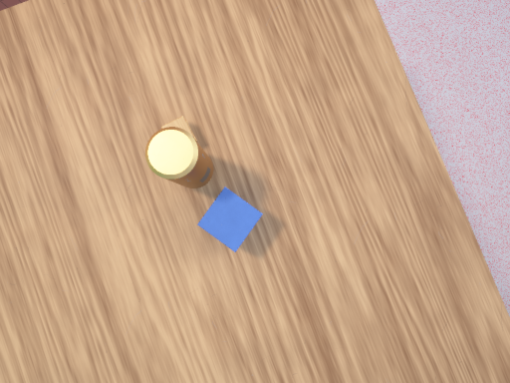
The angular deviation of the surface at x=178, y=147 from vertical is 90 degrees.
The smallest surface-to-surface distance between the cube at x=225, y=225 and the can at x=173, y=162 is 28 mm.
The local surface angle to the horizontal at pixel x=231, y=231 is 0 degrees.
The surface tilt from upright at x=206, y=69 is 90 degrees.
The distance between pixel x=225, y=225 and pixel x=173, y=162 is 111 mm.
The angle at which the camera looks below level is 86 degrees.
